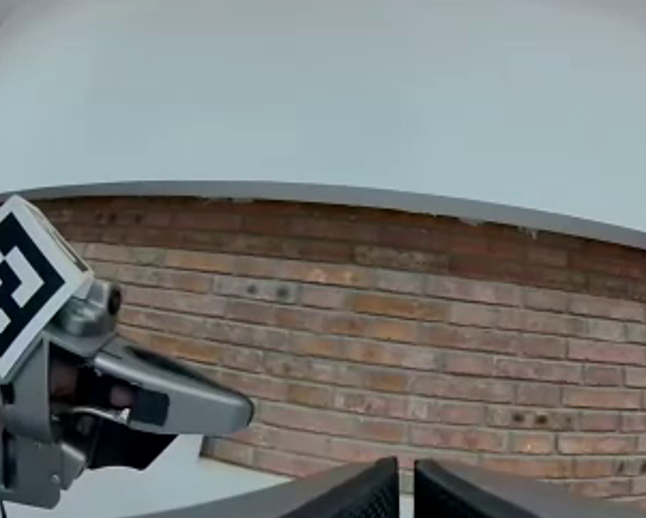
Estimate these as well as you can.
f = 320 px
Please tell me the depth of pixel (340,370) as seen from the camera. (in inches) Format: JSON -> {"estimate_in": 30.0}
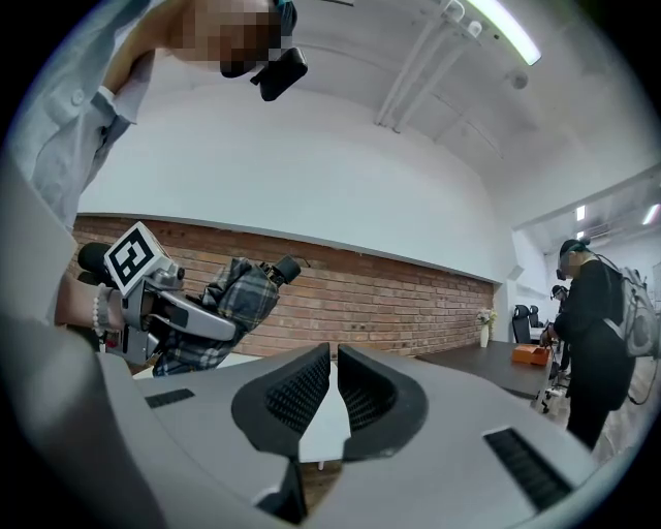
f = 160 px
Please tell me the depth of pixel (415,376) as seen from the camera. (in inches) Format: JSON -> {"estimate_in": 2.2}
